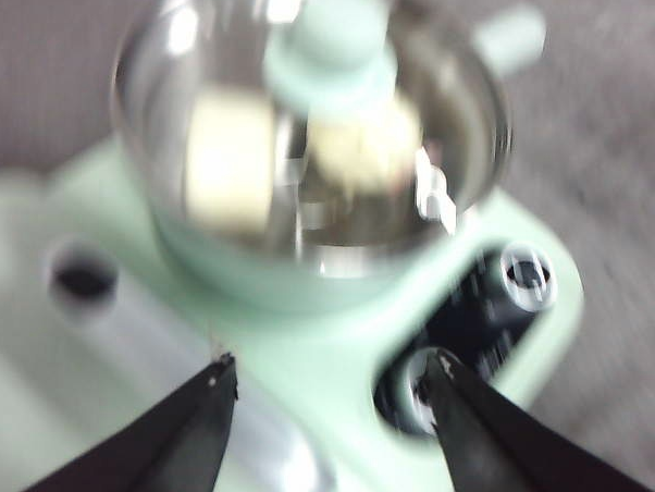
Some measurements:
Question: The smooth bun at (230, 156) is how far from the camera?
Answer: ~210 mm

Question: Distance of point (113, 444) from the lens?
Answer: ~82 mm

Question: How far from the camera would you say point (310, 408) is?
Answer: ~230 mm

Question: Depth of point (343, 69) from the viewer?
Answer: ~173 mm

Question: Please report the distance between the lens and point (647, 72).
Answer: ~454 mm

